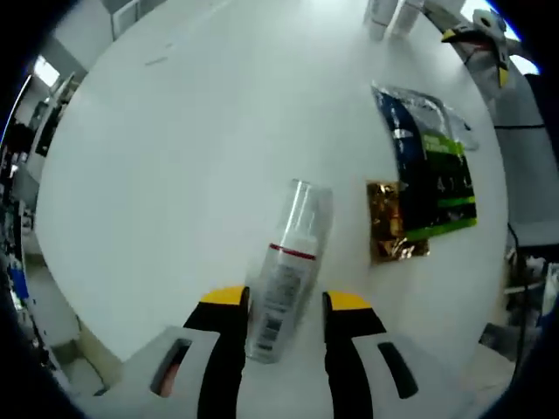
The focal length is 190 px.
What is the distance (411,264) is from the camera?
122 millimetres

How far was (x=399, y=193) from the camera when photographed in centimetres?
12.6

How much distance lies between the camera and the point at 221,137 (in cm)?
13.9

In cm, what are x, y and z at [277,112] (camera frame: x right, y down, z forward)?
(-0.5, -8.1, 14.1)

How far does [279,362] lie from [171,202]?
161 millimetres

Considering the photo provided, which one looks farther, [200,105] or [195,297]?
[200,105]

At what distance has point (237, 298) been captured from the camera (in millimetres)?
91

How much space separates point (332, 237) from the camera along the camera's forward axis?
0.416ft

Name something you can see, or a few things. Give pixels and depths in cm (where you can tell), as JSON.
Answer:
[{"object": "small gold sachet", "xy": [389, 232], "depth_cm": 12.3}, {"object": "round white table", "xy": [175, 131], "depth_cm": 14.2}, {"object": "clear bottle", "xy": [284, 275]}]

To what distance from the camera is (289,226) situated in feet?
0.349

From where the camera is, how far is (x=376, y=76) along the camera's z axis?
0.147 metres

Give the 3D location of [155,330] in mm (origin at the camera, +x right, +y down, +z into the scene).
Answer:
(-125, 119, 118)

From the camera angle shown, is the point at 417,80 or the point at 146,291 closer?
the point at 146,291

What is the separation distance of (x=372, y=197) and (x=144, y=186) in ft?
0.645

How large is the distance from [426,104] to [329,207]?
6.99 inches

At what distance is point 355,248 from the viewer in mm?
125

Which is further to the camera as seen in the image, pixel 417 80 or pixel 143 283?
pixel 417 80

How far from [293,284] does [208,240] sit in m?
0.071
